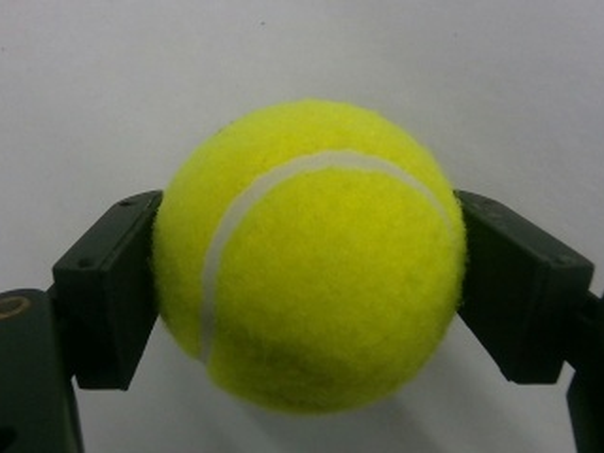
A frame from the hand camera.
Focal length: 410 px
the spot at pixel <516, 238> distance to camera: 0.080 metres
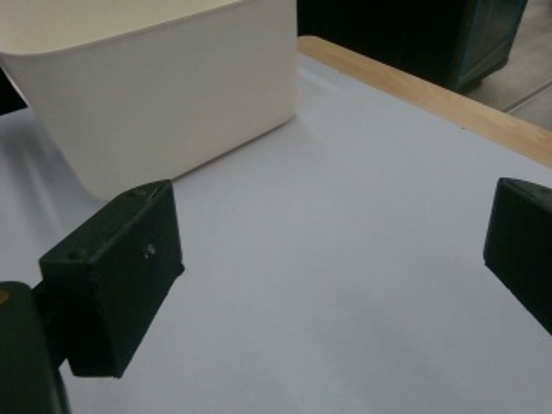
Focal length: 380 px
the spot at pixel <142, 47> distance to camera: 0.285 metres
